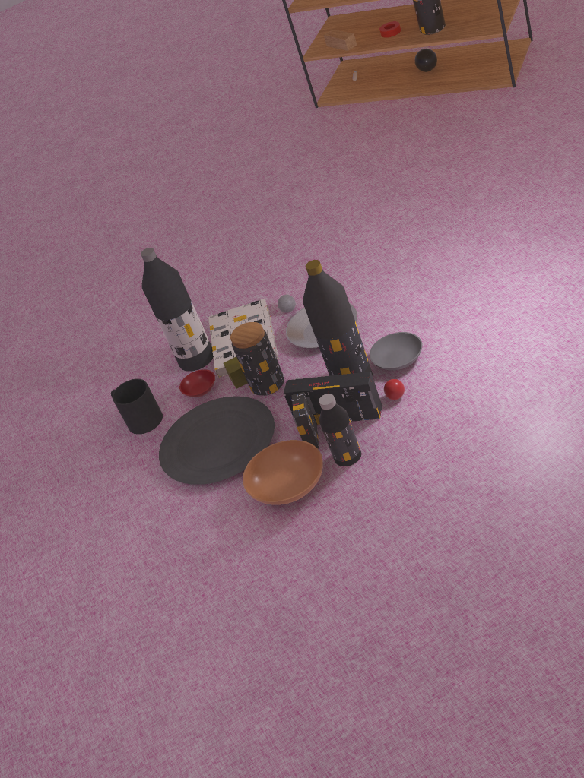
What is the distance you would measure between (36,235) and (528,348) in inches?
64.08

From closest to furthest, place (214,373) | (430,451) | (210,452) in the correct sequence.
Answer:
1. (430,451)
2. (210,452)
3. (214,373)

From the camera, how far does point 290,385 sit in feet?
7.304

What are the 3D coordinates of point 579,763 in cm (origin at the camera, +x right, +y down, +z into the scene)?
(41.2, 53.6, 156.8)

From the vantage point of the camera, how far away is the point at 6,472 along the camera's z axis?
8.037 feet

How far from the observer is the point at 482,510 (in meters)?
1.966

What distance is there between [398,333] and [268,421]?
1.117 feet

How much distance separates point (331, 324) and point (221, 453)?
359 millimetres

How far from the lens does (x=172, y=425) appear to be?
2375 millimetres

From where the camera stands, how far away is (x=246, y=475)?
85.05 inches

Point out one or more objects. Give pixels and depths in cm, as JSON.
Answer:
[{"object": "mug", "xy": [137, 406], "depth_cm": 235.8}, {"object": "bowl", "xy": [396, 350], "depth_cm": 235.7}]

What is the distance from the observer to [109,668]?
1.950 metres

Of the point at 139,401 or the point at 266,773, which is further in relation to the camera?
the point at 139,401

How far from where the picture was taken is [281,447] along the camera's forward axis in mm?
2196

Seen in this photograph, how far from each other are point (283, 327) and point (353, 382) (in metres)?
0.416

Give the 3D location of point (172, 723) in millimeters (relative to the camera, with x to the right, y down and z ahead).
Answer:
(-198, 558, 1822)

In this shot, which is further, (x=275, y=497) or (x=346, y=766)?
(x=275, y=497)

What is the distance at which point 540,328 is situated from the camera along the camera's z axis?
7.480 feet
